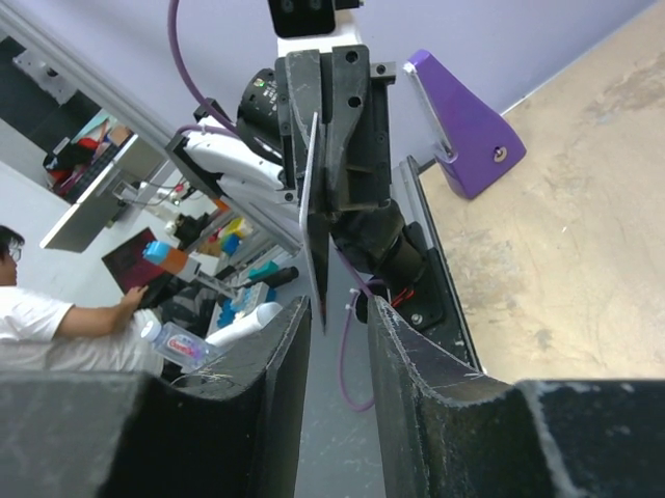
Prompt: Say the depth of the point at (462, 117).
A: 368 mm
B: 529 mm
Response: B

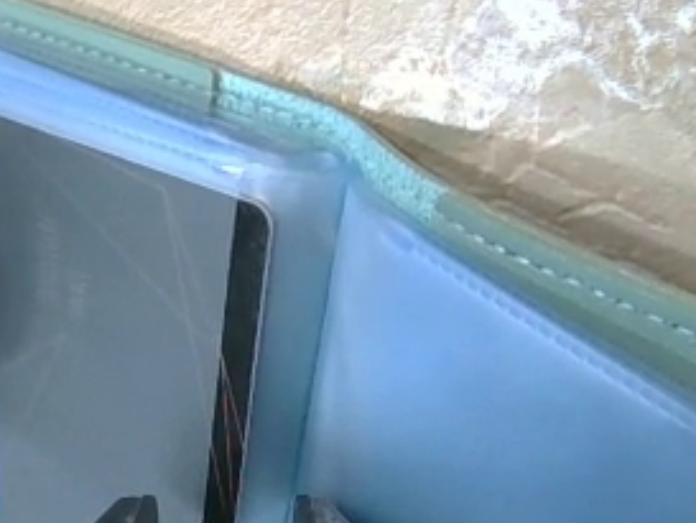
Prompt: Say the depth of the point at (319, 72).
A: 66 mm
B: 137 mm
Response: B

